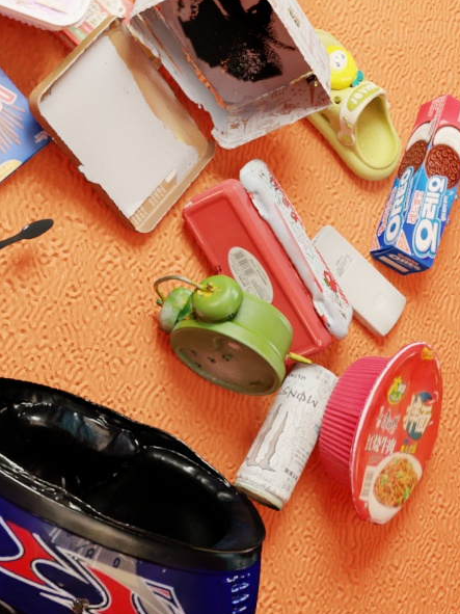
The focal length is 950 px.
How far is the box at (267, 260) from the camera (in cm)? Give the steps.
Edges: (203, 192), (316, 353)
Real size across the view ≈ 20.3 cm
Size in pixels = sqrt((316 - 203)^2 + (353 - 192)^2) = 197 px
Depth = focal length * real size / size in pixels = 950 * 20.3 / 197 = 97.9 cm
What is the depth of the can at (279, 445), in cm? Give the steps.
Edges: (321, 366), (255, 500)
Real size across the view ≈ 15.3 cm
Size in pixels = sqrt((321 - 255)^2 + (500 - 366)^2) = 149 px
Depth = focal length * real size / size in pixels = 950 * 15.3 / 149 = 97.6 cm
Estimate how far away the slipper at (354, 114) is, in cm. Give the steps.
Edges: (315, 30), (383, 179)
Real size across the view ≈ 17.9 cm
Size in pixels = sqrt((383 - 315)^2 + (179 - 30)^2) = 164 px
Depth = focal length * real size / size in pixels = 950 * 17.9 / 164 = 103.7 cm
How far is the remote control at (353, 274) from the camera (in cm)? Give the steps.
Edges: (312, 237), (397, 321)
Real size across the view ≈ 13.2 cm
Size in pixels = sqrt((397 - 312)^2 + (321 - 237)^2) = 120 px
Depth = focal length * real size / size in pixels = 950 * 13.2 / 120 = 104.5 cm
